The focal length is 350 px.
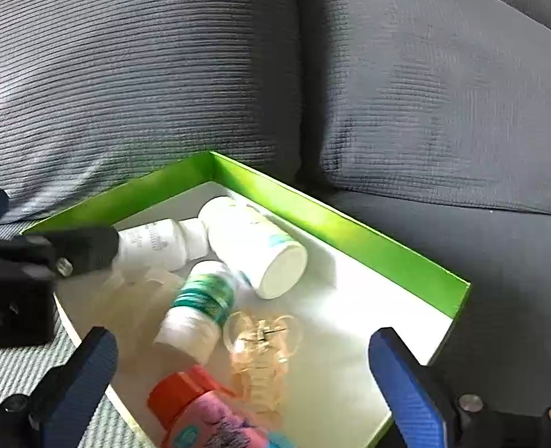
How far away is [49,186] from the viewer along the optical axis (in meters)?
0.307

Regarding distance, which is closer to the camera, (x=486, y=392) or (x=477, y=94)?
(x=486, y=392)

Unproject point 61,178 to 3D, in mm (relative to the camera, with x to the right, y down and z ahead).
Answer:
(-217, -49, 304)

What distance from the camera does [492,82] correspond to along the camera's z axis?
1.079 feet

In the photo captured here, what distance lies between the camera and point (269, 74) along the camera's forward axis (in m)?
0.321

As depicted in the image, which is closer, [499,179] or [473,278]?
[473,278]

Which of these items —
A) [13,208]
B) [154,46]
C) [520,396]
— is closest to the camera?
[520,396]

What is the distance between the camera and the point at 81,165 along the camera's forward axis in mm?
300

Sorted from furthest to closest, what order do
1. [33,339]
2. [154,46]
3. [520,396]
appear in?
[154,46]
[520,396]
[33,339]

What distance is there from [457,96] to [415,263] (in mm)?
241

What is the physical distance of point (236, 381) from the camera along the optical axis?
0.579 ft

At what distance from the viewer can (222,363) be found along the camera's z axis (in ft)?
0.603

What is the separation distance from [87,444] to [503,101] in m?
0.513

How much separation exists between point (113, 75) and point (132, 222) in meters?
0.140

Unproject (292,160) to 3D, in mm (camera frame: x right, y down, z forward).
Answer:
(18, -68, 368)

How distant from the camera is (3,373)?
182 mm

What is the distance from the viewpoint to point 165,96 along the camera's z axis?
290mm

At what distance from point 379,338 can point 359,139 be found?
0.300 metres

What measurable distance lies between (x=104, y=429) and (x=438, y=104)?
425mm

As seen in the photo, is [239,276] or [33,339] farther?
[239,276]

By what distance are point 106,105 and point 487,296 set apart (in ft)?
1.311

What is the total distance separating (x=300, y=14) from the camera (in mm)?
345

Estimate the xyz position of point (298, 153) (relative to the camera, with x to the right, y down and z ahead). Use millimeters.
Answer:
(26, -77, 376)
